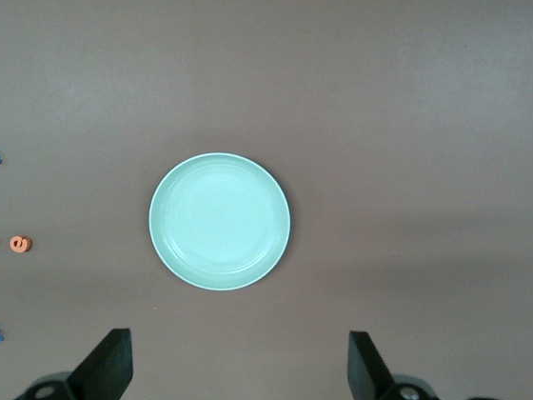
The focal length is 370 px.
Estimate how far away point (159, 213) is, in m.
0.524
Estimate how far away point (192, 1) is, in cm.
49.1
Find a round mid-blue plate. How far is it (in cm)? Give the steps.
Location: (220, 217)
Edges: (149, 221), (289, 221)
Span in pixels = 289 − 149 = 140 px
Actual span ≈ 19.8 cm
Distance = focal length × actual span / span in pixels = 370 × 19.8 / 140 = 52.3 cm
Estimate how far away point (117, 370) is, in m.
0.136
